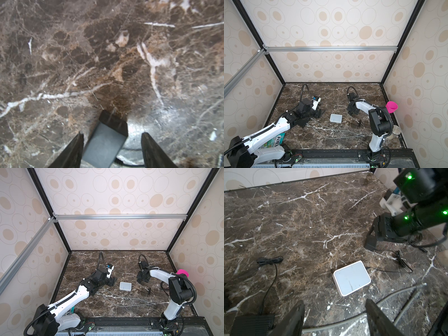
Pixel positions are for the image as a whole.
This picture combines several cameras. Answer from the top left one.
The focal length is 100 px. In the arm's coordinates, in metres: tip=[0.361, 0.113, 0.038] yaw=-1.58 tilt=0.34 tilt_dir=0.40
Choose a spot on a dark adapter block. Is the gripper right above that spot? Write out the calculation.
Dark adapter block: at (103, 148)
Spot straight below the gripper: (111, 138)
Offset right in the image ≈ -0.009 m
Offset up in the image ≈ -0.011 m
Image right, in the arm's axes = (cos(yaw), sin(yaw)) = (cos(-1.58), sin(-1.58)) = (-0.009, -1.000)
Image up, in the arm's axes = (-sin(yaw), cos(yaw)) = (1.000, -0.009)
Move = offset right · image right + offset up · image up = -0.009 · (-0.009, -1.000) + (-0.011) · (1.000, -0.009) = (-0.011, 0.009) m
Goal = tip + move = (0.361, 0.113) + (-0.011, 0.009) = (0.350, 0.122) m
Distance to move = √((-0.011)² + 0.009²) = 0.014 m
Lined up (within 0.02 m)? 0.014 < 0.02, so yes
